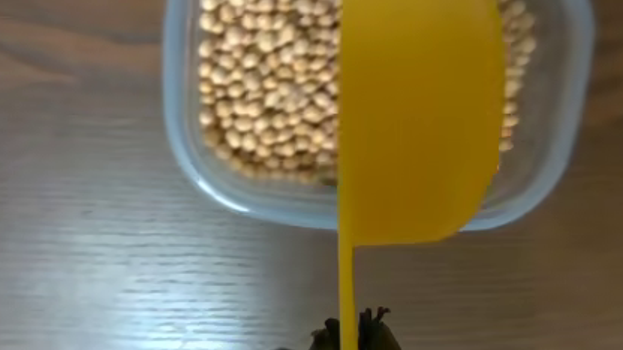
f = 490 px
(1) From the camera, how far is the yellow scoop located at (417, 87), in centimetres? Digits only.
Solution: 9.7
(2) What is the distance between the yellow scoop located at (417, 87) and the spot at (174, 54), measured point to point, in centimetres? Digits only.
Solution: 10.8
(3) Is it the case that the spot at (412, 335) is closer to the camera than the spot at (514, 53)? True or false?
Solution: false
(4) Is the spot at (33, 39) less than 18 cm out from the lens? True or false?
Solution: false
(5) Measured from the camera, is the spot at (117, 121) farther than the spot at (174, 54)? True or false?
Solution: true
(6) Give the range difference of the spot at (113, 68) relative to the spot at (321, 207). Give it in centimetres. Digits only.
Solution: 4.1
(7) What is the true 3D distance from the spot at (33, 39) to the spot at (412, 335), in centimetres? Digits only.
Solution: 25.5
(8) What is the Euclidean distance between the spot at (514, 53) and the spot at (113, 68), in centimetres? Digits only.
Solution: 18.6
